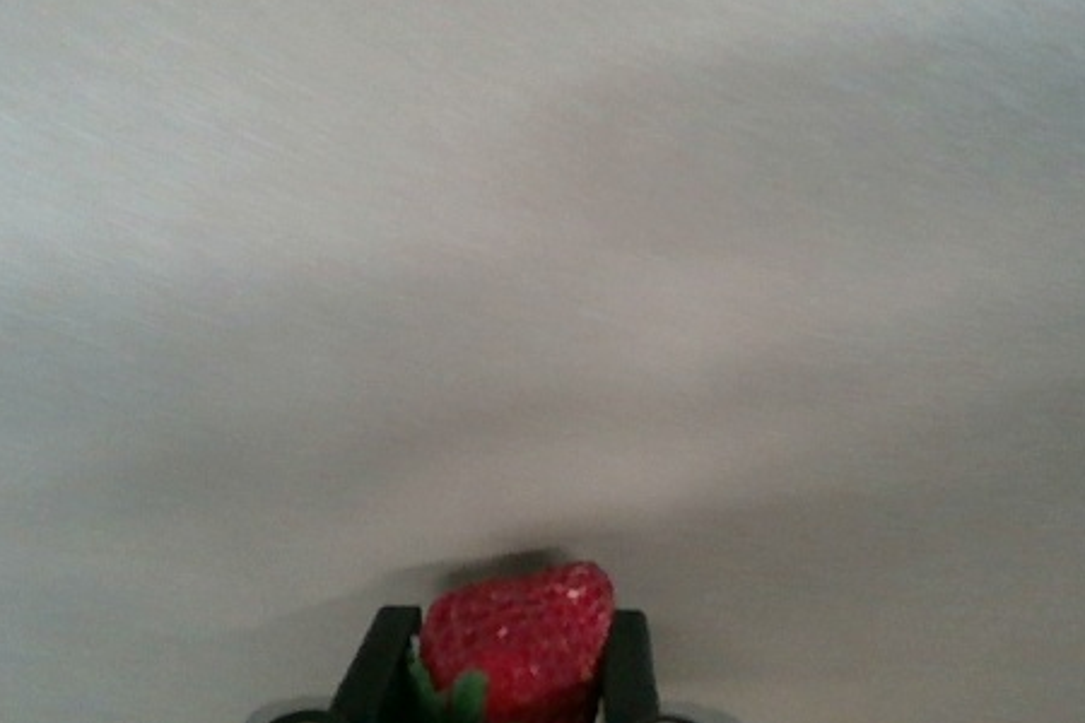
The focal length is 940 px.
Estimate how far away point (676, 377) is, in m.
0.15
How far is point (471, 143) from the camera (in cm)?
14.4
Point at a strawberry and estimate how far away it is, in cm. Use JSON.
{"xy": [509, 678], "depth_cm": 13.0}
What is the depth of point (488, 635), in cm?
13.3
